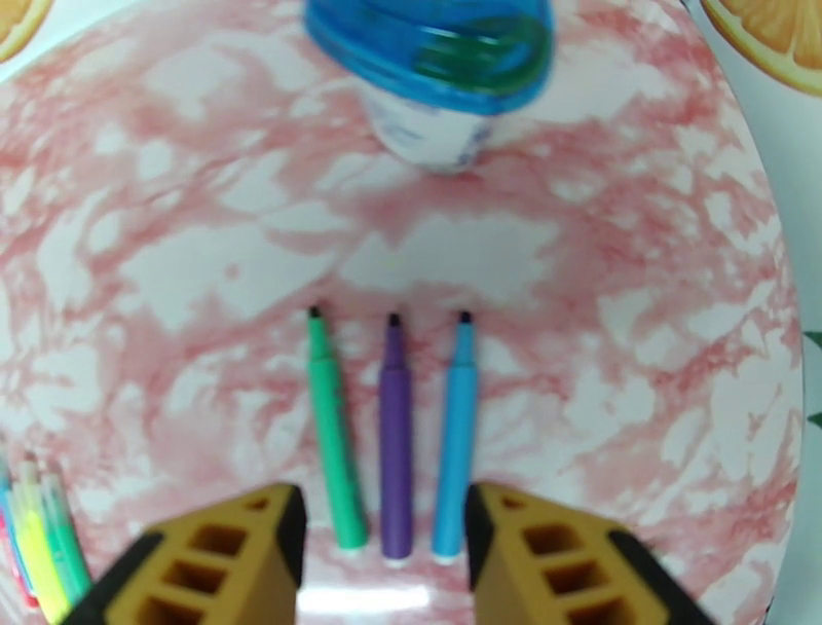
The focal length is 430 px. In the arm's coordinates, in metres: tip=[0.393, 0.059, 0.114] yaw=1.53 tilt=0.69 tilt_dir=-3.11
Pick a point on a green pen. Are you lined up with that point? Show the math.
Green pen: at (337, 431)
Going straight down, the gripper lands at: (406, 450)
Offset right in the image: about -0.030 m
Offset up in the image: about 0.009 m
Image right, in the arm's axes = (cos(yaw), sin(yaw)) = (cos(1.53), sin(1.53)) = (0.041, 0.999)
Image up, in the arm's axes = (-sin(yaw), cos(yaw)) = (-0.999, 0.041)
Move = offset right * image right + offset up * image up = -0.030 * (0.041, 0.999) + 0.009 * (-0.999, 0.041) = (-0.010, -0.030) m
Goal = tip + move = (0.393, 0.059) + (-0.010, -0.030) = (0.383, 0.029) m
Distance to move = sqrt((-0.010)^2 + (-0.030)^2) = 0.032 m
Lined up (within 0.02 m)? 0.032 >= 0.02, so no
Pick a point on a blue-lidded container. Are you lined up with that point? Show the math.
Blue-lidded container: at (443, 51)
Going straight down, the gripper lands at: (406, 450)
Offset right in the image: about 0.016 m
Offset up in the image: about 0.129 m
Image right, in the arm's axes = (cos(yaw), sin(yaw)) = (cos(1.53), sin(1.53)) = (0.041, 0.999)
Image up, in the arm's axes = (-sin(yaw), cos(yaw)) = (-0.999, 0.041)
Move = offset right * image right + offset up * image up = 0.016 * (0.041, 0.999) + 0.129 * (-0.999, 0.041) = (-0.128, 0.021) m
Goal = tip + move = (0.393, 0.059) + (-0.128, 0.021) = (0.265, 0.080) m
Distance to move = sqrt((-0.128)^2 + 0.021^2) = 0.130 m
Lined up (within 0.02 m)? 0.130 >= 0.02, so no
